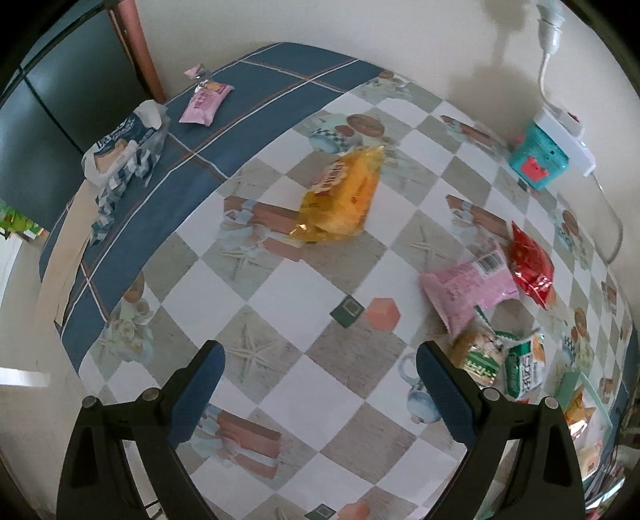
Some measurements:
<question>open gripper how much for the wrapper located at <334, 210>, in centimetres? Just the number.</question>
<answer>5.0</answer>
<question>What is the depth value of the wrapper located at <334, 210>, in centimetres? Just the number.</question>
<answer>18.3</answer>
<question>Kindly provide the distance between the pink pack located at <483, 282> and the red pack located at <530, 262>. (in centimetres) Just the number.</question>
<answer>8.5</answer>
<question>From this vantage point, how far off is the red pack located at <530, 262>, in centimetres? Just the number.</question>
<answer>18.9</answer>
